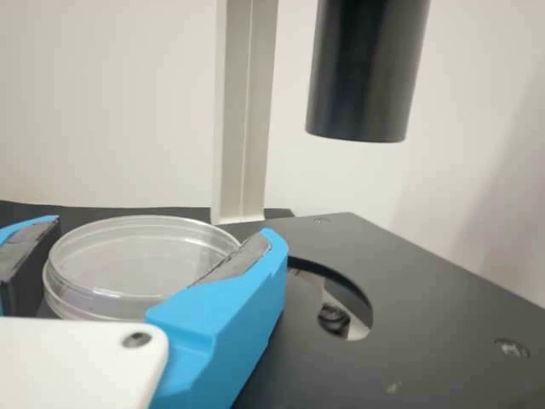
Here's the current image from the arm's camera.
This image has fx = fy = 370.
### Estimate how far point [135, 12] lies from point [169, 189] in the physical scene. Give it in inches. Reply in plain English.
A string stretched from point [169, 189] to point [135, 12] would measure 12.6 inches.

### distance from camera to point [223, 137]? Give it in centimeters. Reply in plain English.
The estimated depth of point [223, 137] from the camera is 28.5 centimeters.

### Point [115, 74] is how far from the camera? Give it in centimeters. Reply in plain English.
Looking through the camera, point [115, 74] is about 70.3 centimeters away.

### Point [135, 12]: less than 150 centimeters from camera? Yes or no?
Yes

